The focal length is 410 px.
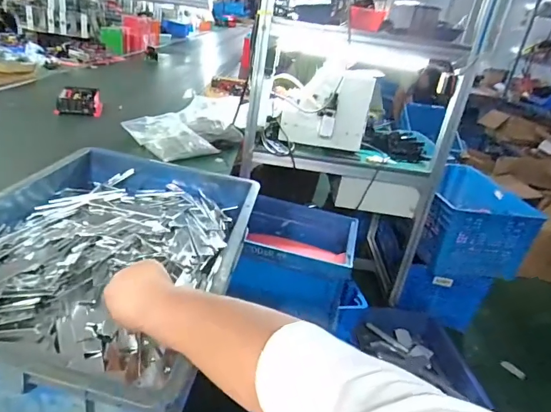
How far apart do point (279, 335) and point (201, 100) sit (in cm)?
144.5

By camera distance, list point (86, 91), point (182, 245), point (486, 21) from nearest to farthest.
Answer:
point (182, 245)
point (486, 21)
point (86, 91)

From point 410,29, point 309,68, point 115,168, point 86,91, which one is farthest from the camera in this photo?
point 309,68

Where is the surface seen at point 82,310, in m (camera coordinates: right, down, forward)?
(-0.298, 0.161, 0.629)

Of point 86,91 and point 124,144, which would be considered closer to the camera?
point 124,144

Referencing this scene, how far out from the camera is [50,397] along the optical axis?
44.4 centimetres

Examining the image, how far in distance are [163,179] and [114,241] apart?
25.6 centimetres

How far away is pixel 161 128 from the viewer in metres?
1.424

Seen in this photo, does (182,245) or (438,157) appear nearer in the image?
(182,245)

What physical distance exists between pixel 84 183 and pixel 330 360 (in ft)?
2.377

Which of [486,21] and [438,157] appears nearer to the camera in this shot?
[486,21]

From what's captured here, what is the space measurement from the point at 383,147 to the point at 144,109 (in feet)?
3.941

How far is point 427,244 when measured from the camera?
71.88 inches

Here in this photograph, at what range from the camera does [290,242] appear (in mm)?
1676

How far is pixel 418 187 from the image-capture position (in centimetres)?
166.4

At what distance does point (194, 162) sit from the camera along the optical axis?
1380 mm

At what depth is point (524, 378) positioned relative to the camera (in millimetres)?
1732

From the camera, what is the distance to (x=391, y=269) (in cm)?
207.6

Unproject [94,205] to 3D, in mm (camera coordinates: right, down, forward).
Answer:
(-346, -2, 775)

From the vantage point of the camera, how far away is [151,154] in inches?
53.93

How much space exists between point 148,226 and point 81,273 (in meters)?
0.143

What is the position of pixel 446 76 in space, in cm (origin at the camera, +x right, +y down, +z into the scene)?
(64.9, -49.7, 159.5)

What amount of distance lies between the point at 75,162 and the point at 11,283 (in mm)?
340
